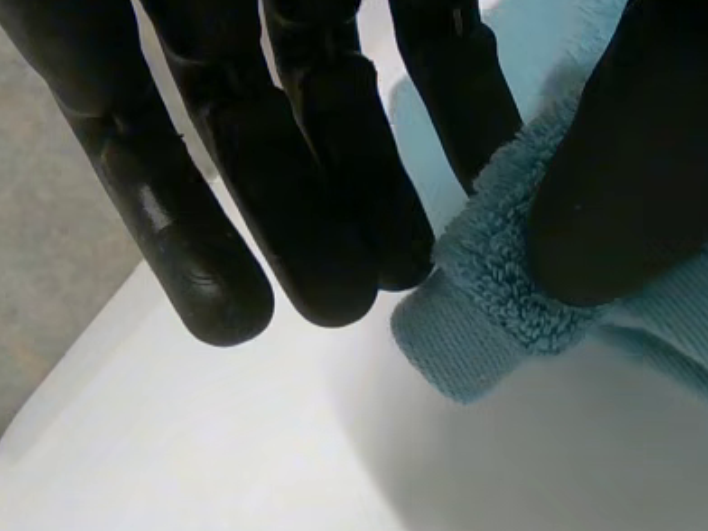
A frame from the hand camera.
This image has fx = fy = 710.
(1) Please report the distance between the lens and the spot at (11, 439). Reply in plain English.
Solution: The depth of the spot at (11, 439) is 24.1 in.
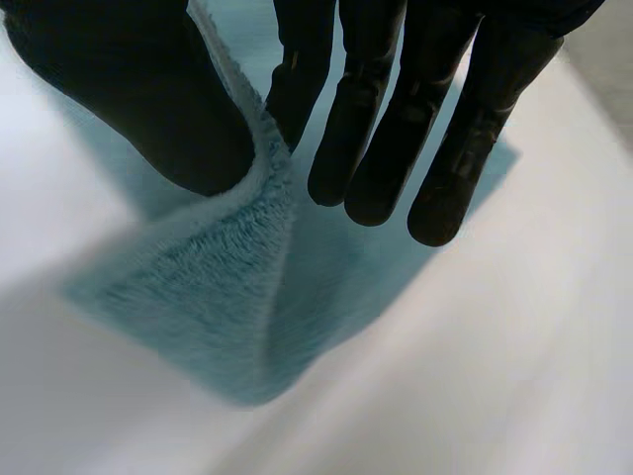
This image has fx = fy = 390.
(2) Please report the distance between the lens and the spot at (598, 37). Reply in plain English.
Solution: The depth of the spot at (598, 37) is 20.4 in.
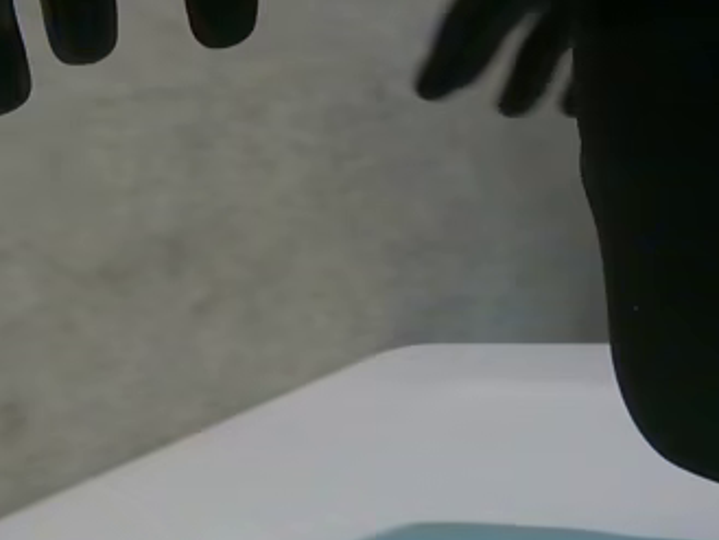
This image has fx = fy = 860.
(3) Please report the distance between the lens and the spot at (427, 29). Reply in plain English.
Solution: The depth of the spot at (427, 29) is 40.3 in.
